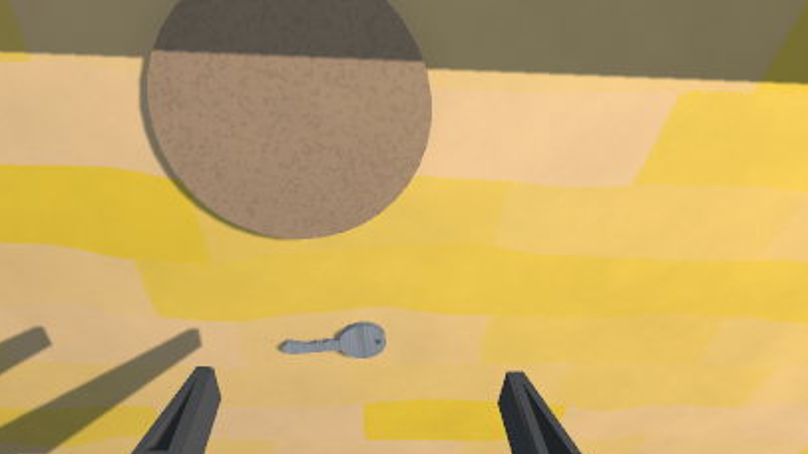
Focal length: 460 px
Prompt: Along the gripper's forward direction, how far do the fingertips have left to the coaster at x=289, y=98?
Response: 8.2cm.

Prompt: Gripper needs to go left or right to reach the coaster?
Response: Left.

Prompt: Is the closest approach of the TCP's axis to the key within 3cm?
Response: No.

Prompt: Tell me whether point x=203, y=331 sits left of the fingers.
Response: Yes.

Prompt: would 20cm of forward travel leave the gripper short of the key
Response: No.

